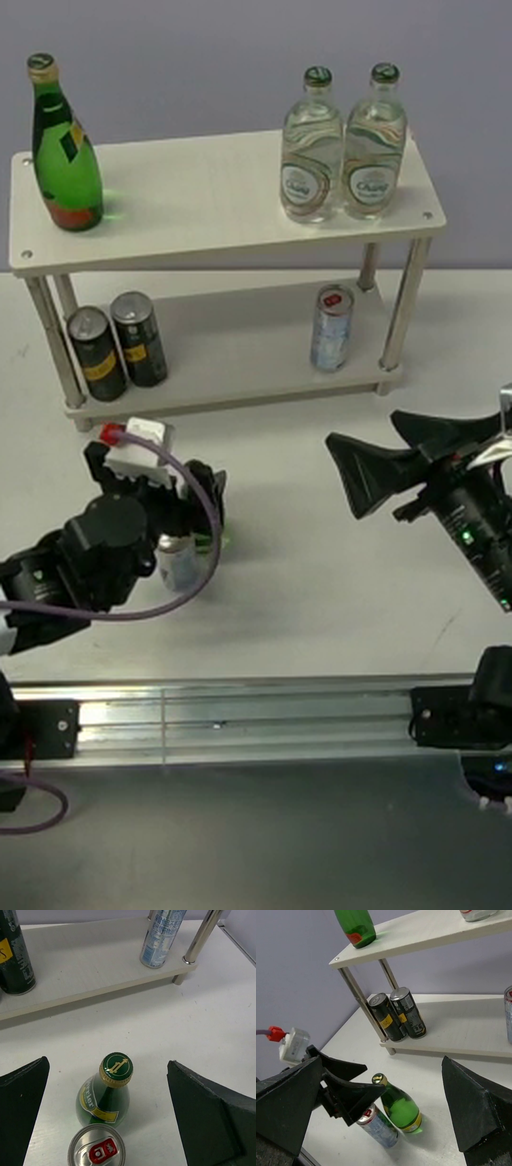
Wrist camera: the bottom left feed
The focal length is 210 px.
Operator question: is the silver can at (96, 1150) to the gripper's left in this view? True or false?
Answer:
True.
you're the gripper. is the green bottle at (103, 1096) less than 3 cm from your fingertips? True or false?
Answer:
False.
